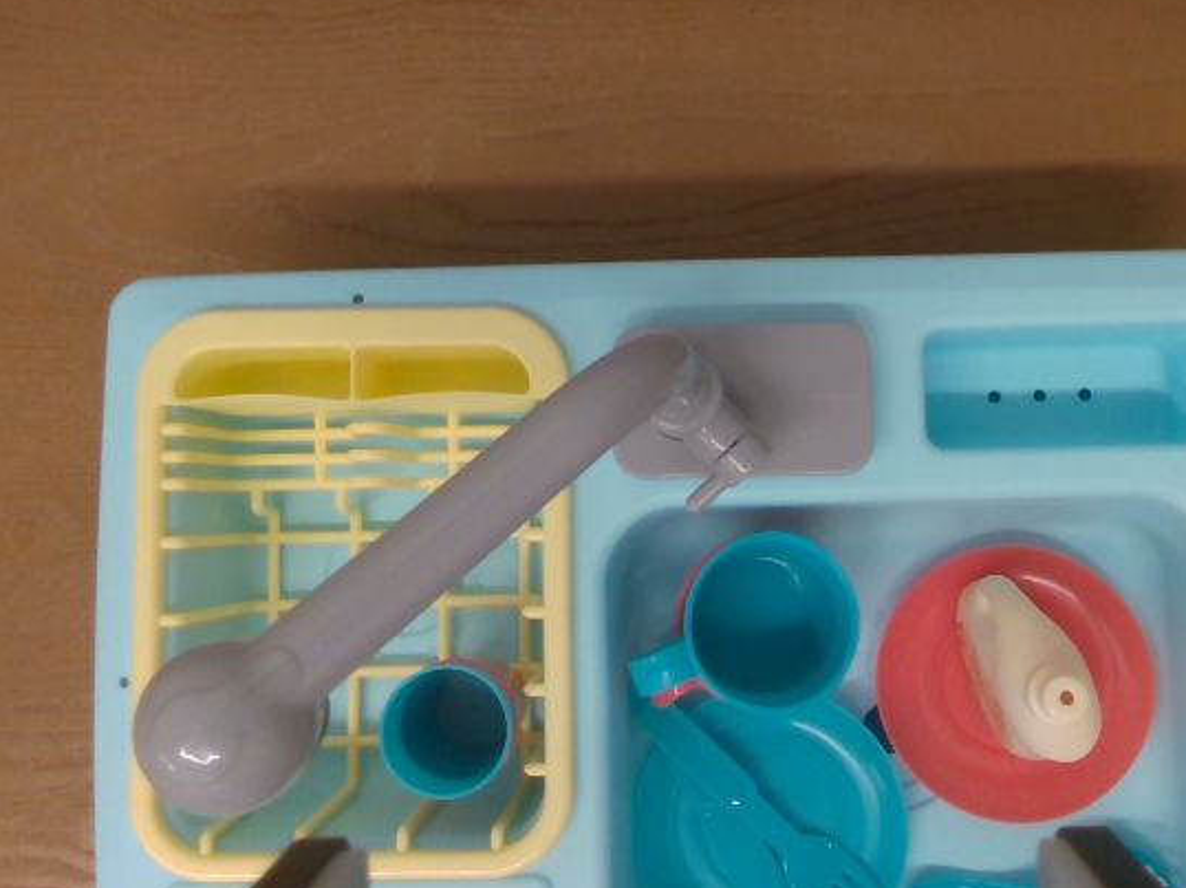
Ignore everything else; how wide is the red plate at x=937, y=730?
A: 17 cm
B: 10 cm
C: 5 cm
B
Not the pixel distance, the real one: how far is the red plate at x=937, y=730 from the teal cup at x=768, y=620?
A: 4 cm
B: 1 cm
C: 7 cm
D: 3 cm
C
